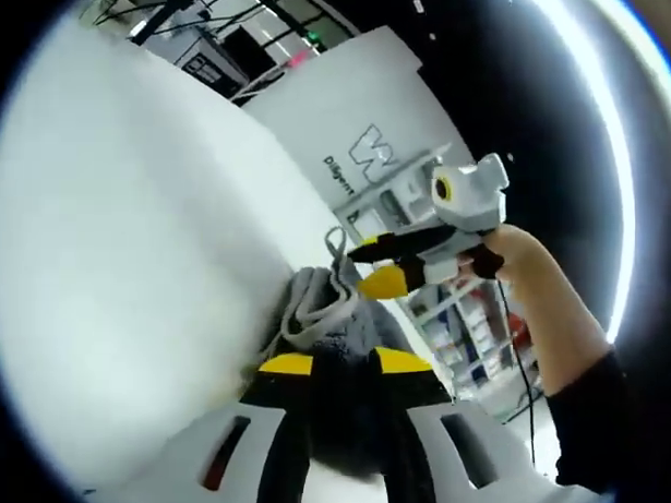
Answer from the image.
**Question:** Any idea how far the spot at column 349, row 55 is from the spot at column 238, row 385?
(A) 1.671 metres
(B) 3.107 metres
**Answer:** B

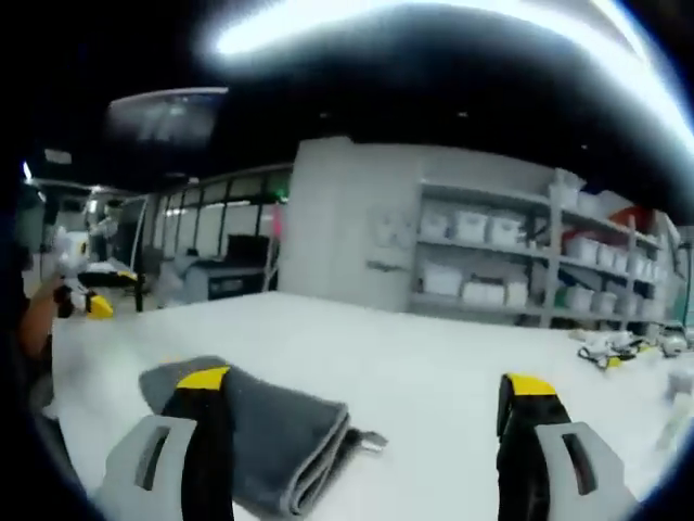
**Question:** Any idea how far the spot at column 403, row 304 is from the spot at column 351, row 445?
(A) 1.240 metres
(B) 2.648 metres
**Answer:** B

